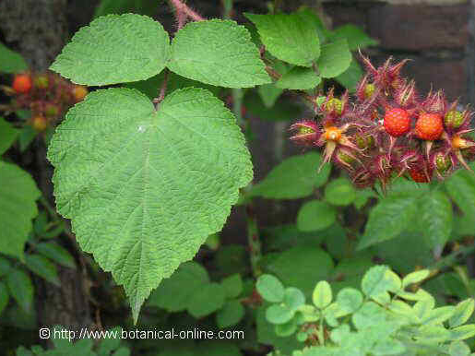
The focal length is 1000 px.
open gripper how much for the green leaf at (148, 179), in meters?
0.089

